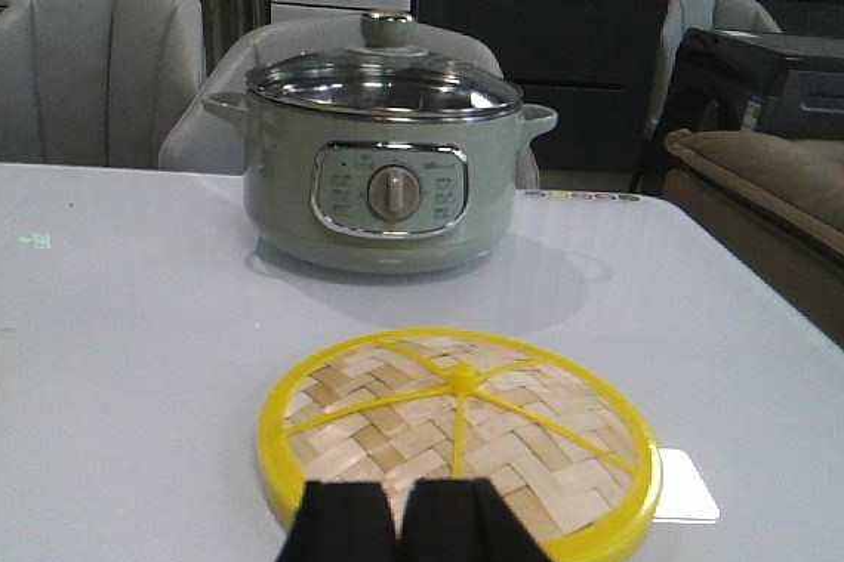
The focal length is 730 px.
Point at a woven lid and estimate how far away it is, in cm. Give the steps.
Pixel: (400, 407)
Opposite edges: (267, 404), (659, 483)
Span in the image = sqrt((659 - 267)^2 + (483 - 404)^2) = 400 px
Actual span: about 21.0 cm
Depth = focal length * actual span / span in the image = 730 * 21.0 / 400 = 38.3 cm
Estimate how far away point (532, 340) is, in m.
0.537
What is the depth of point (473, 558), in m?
0.096
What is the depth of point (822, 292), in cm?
114.6
